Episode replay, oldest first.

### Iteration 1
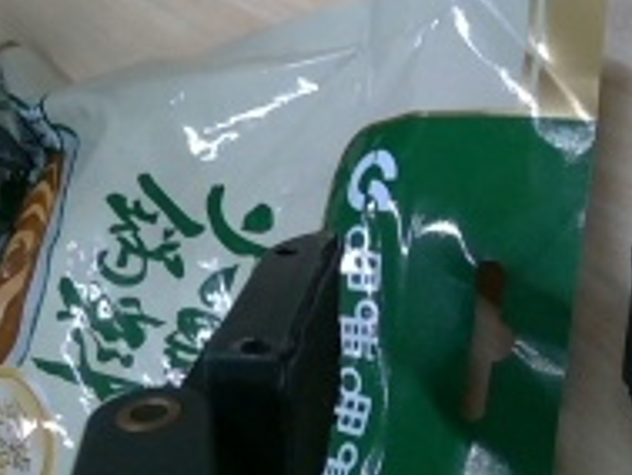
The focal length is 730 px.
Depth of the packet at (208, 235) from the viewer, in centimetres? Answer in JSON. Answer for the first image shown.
{"estimate_cm": 15.1}

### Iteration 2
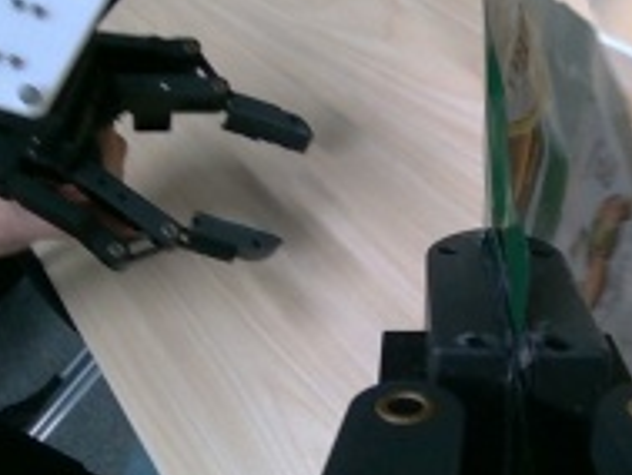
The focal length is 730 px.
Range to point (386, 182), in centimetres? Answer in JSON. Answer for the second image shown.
{"estimate_cm": 35.1}
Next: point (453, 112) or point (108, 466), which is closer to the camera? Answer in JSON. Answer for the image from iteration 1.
{"estimate": "point (108, 466)"}

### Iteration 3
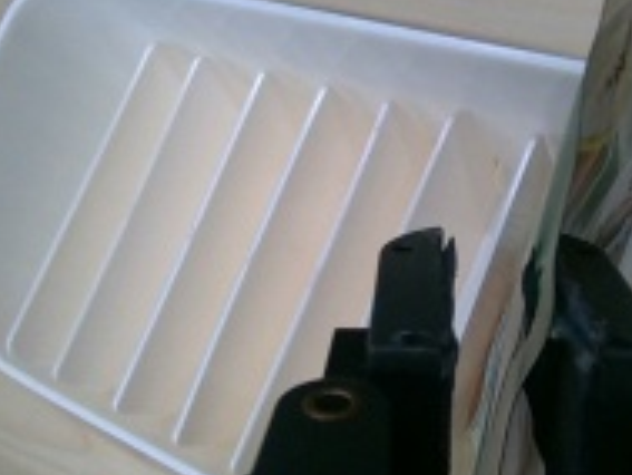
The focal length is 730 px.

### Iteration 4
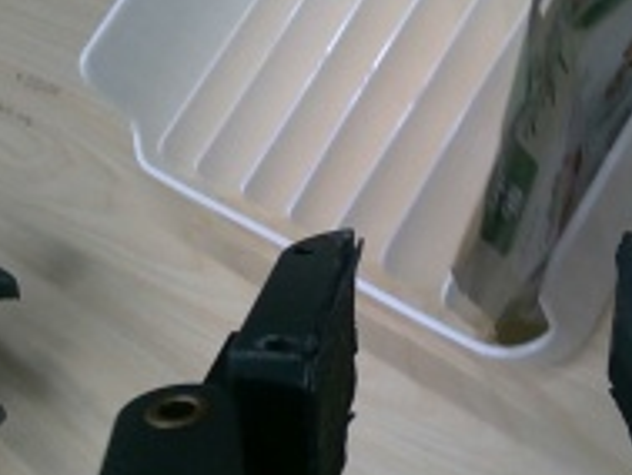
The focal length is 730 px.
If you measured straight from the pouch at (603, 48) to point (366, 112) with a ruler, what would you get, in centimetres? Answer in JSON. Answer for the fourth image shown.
{"estimate_cm": 11.8}
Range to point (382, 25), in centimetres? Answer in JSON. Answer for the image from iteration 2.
{"estimate_cm": 39.7}
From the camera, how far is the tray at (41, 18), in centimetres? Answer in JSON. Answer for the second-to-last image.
{"estimate_cm": 27.7}
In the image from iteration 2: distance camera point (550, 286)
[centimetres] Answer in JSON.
{"estimate_cm": 9.2}
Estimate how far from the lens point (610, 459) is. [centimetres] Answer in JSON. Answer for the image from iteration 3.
{"estimate_cm": 7.4}
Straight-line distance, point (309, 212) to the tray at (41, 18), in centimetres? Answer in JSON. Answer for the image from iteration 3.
{"estimate_cm": 12.6}
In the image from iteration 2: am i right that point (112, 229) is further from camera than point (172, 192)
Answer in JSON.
{"estimate": false}
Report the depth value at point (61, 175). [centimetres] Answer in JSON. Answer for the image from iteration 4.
{"estimate_cm": 45.2}
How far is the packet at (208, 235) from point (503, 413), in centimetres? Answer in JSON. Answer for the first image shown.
{"estimate_cm": 7.0}
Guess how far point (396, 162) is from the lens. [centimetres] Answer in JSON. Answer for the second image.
{"estimate_cm": 35.3}
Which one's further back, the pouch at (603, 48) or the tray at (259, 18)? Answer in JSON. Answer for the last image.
{"estimate": "tray"}
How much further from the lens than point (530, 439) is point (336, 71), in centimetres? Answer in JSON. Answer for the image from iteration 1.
{"estimate_cm": 3.3}
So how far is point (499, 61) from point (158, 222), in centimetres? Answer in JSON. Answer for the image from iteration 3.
{"estimate_cm": 13.4}
